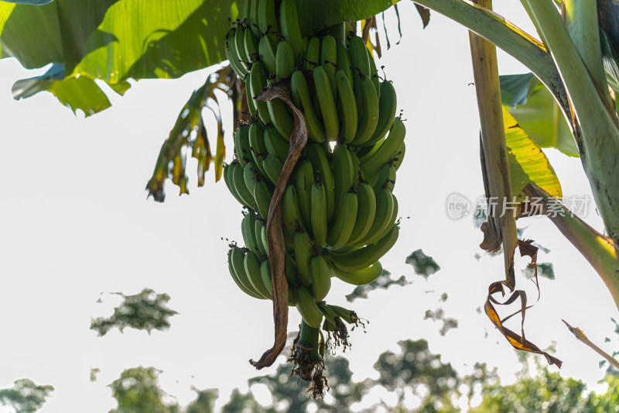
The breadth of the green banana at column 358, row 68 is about 4 cm.
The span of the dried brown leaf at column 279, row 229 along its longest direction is 48 cm.
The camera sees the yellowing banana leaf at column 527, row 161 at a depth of 152 cm.
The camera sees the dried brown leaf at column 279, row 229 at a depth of 112 cm.
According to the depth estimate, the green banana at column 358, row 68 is 129 cm from the camera.
